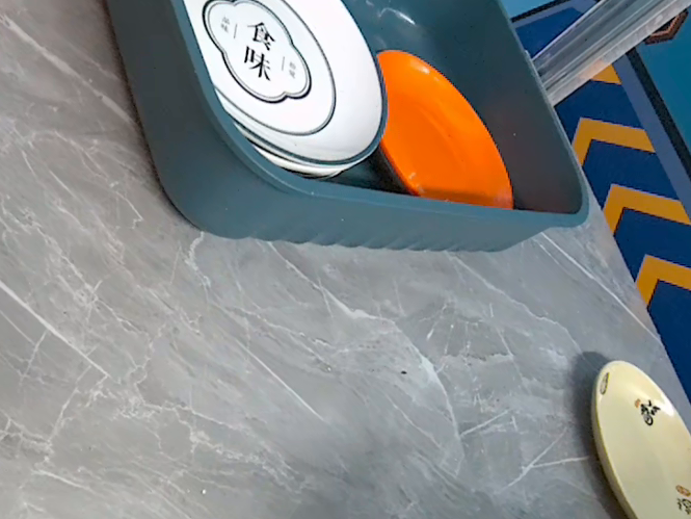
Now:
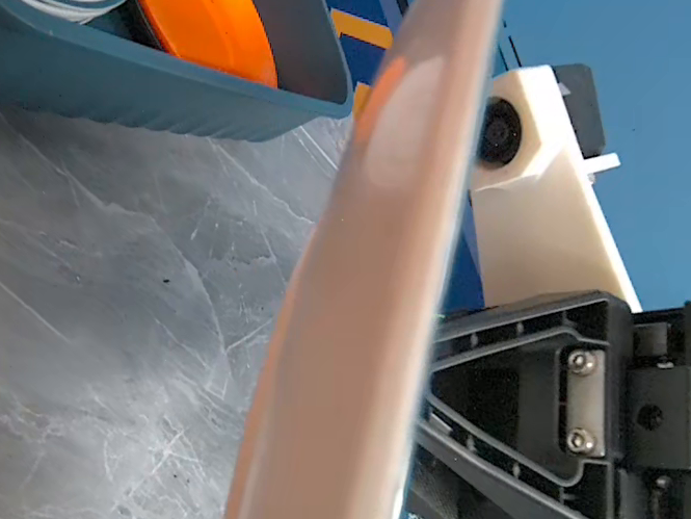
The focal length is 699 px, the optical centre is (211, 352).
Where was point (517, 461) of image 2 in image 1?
moved
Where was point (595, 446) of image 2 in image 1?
moved
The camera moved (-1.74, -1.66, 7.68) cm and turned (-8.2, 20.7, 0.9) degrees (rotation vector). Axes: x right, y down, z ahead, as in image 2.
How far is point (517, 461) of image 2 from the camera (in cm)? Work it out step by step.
In image 1: it moved, so can't triangulate
Estimated depth ≈ 18.7 cm
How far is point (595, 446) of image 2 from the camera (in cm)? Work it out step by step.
In image 1: it moved, so can't triangulate
Estimated depth ≈ 19.3 cm
